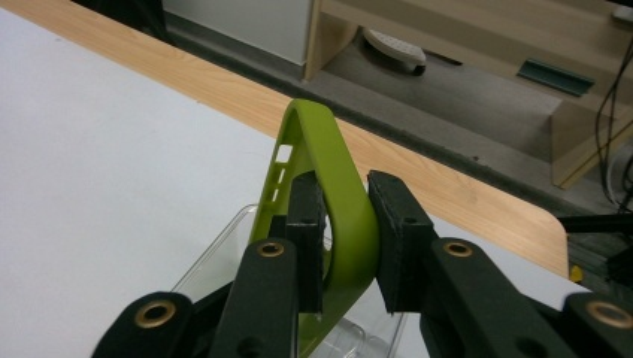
Prompt: How far does the lime-green phone case at 329,194 lie from the point of view of this shot in feet?
Response: About 0.3 feet

Prompt: Please report the distance between the lens and the surface at 629,60. [feet]
Response: About 3.0 feet

Prompt: Tell me the distance between the camera and the surface at 577,249. [feet]
Response: About 3.7 feet

Prompt: Let me know the depth of the surface at 550,196. [feet]
Response: About 4.2 feet

Prompt: the depth at the surface at 372,70 in feet?
Response: About 5.7 feet

Prompt: How much deeper does the surface at 569,120 sit in the image than the surface at 591,85 in feet?
Response: About 1.4 feet

Prompt: depth from camera for the surface at 335,21
[feet]
Response: About 5.0 feet

Prompt: Give an estimate of the distance between the lime-green phone case at 329,194 and the surface at 372,70. [feet]
Response: About 5.8 feet

